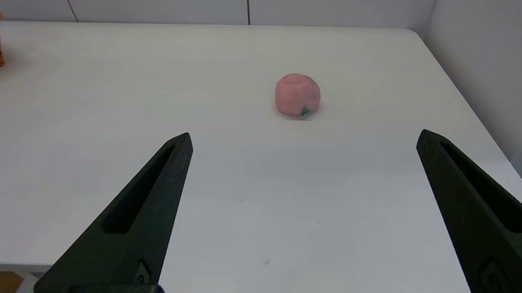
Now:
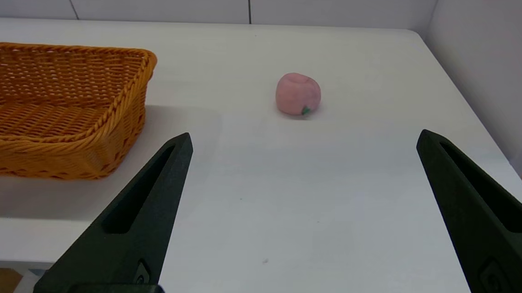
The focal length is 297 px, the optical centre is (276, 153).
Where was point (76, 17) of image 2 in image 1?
[75, 19]
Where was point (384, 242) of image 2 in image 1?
[384, 242]
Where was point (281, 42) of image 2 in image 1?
[280, 42]
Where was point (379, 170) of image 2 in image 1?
[378, 170]
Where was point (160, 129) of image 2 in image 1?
[159, 130]
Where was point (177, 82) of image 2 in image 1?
[176, 83]
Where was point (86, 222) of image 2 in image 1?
[86, 222]
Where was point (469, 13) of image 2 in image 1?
[468, 13]
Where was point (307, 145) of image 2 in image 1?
[307, 145]
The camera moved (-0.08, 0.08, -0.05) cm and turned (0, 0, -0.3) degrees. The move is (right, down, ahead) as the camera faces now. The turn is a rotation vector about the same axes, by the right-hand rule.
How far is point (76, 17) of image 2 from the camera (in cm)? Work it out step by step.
Match in image 1: (75, 19)
Lens distortion: small
Without the rotation = (75, 19) rotated by (0, 0, 0.3) degrees = (76, 18)
Disparity in y = 18 - 17 = 1 px, too small to triangulate
Depth by eye ≈ 65.2 cm
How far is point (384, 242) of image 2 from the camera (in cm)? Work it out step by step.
Match in image 1: (384, 242)
Lens distortion: small
Without the rotation = (384, 242) rotated by (0, 0, 0.3) degrees = (384, 243)
Disparity in y = 243 - 242 = 1 px, too small to triangulate
Depth by eye ≈ 26.5 cm
